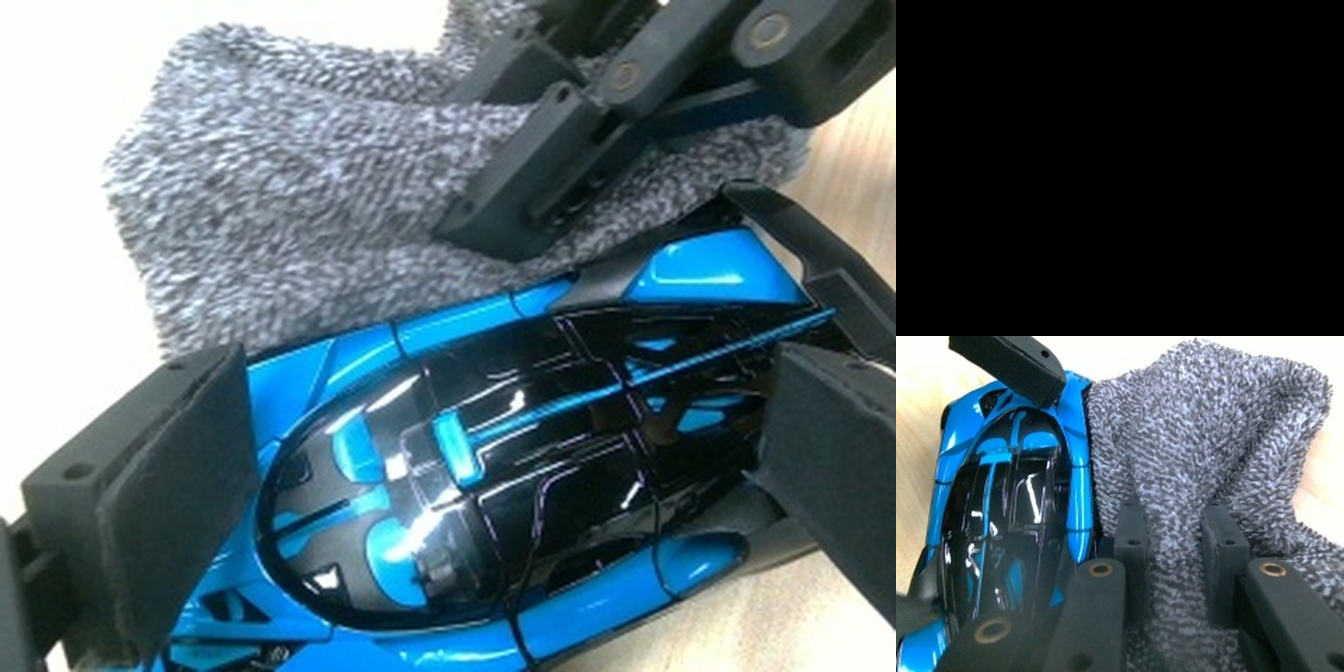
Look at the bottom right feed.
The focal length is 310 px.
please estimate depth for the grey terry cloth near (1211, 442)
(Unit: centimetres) 8.2 cm
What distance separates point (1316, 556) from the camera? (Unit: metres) 0.077 m
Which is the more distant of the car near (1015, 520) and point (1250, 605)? the car near (1015, 520)
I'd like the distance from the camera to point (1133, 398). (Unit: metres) 0.095 m
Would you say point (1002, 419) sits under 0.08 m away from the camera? no
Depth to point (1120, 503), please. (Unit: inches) 3.7 in
